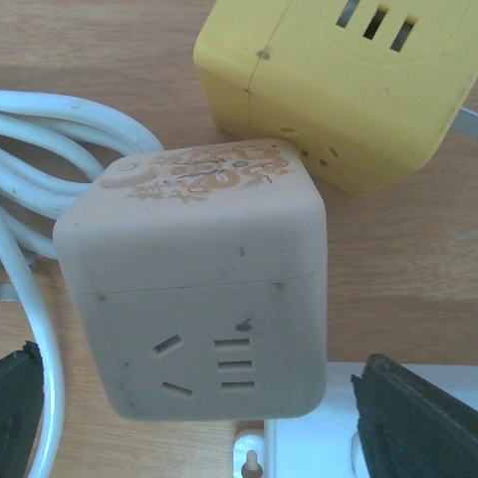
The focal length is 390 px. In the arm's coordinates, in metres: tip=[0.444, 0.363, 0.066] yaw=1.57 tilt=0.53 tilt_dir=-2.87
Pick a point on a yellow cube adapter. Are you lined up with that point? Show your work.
Yellow cube adapter: pixel (359, 80)
Where the gripper would land: (199, 374)
Error right in the picture ≈ 0.037 m
Error up in the picture ≈ 0.066 m
Picture right, in the arm's axes = (cos(yaw), sin(yaw)) = (cos(1.57), sin(1.57)) = (0.001, 1.000)
Picture up, in the arm's axes = (-sin(yaw), cos(yaw)) = (-1.000, 0.001)
Move = error right * picture right + error up * picture up = 0.037 * (0.001, 1.000) + 0.066 * (-1.000, 0.001) = (-0.066, 0.037) m
Target = tip + move = (0.444, 0.363) + (-0.066, 0.037) = (0.378, 0.400) m
Length of the move = sqrt((-0.066)^2 + 0.037^2) = 0.076 m
Lined up (within 0.02 m)? 0.076 >= 0.02, so no
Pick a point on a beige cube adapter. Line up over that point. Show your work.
Beige cube adapter: pixel (196, 289)
Where the gripper would land: (199, 374)
Error right in the picture ≈ 0.003 m
Error up in the picture ≈ 0.022 m
Picture right, in the arm's axes = (cos(yaw), sin(yaw)) = (cos(1.57), sin(1.57)) = (0.001, 1.000)
Picture up, in the arm's axes = (-sin(yaw), cos(yaw)) = (-1.000, 0.001)
Move = error right * picture right + error up * picture up = 0.003 * (0.001, 1.000) + 0.022 * (-1.000, 0.001) = (-0.022, 0.003) m
Target = tip + move = (0.444, 0.363) + (-0.022, 0.003) = (0.422, 0.366) m
Length of the move = sqrt((-0.022)^2 + 0.003^2) = 0.022 m
Lined up before the move (within 0.02 m)? 0.022 >= 0.02, so no
